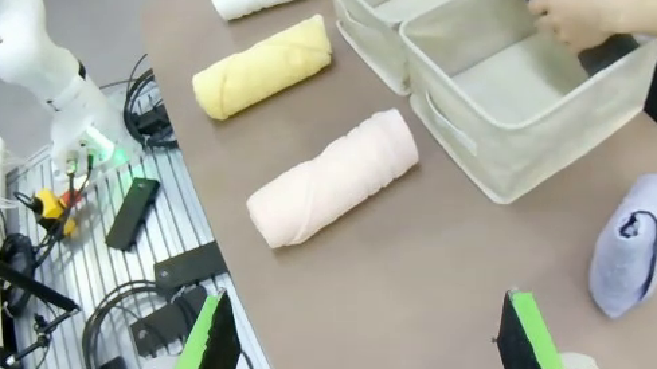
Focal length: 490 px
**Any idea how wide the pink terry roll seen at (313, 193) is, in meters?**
Roughly 0.073m.

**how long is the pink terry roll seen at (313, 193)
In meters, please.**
0.214m or so.

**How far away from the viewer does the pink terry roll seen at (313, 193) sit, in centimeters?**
The camera is 56.5cm from the pink terry roll seen at (313, 193).

